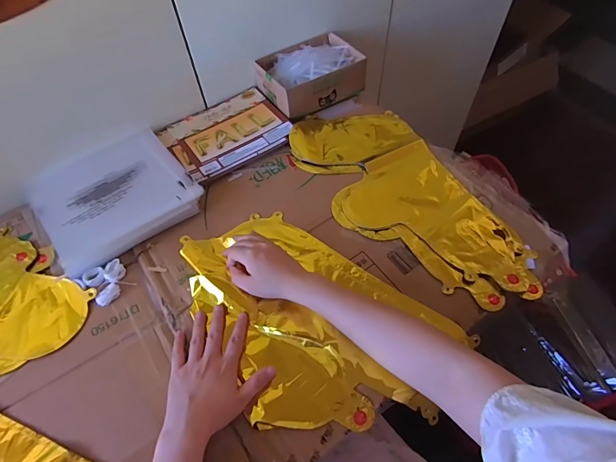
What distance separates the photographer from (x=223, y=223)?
1.918 feet

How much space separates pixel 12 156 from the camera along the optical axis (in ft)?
1.85

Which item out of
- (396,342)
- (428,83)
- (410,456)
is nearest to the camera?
(396,342)

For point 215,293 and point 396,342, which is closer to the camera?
point 396,342

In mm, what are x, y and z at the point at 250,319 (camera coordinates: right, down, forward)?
(-78, 120, 501)

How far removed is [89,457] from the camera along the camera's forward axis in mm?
408

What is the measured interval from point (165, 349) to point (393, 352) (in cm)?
28.5

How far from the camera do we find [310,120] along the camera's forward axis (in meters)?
0.71

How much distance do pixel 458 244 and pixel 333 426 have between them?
1.018 feet

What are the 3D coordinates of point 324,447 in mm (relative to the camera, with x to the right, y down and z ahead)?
(19, 244, 415)

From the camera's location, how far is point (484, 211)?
0.59 m

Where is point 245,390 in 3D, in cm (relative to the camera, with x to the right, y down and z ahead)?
(-7.1, 18.3, 42.4)

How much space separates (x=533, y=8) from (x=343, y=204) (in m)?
1.42

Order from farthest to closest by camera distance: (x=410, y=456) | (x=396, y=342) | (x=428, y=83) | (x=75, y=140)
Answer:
(x=428, y=83) → (x=75, y=140) → (x=410, y=456) → (x=396, y=342)

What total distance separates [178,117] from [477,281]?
1.944 ft

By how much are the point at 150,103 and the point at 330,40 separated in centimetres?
38.7

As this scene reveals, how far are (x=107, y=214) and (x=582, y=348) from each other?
3.045 feet

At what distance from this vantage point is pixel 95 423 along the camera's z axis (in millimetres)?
426

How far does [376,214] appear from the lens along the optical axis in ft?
1.92

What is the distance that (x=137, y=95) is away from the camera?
644 millimetres

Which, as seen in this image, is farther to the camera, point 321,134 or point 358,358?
point 321,134

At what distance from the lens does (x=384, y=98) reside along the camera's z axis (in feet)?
4.41

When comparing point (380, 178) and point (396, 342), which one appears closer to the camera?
point (396, 342)
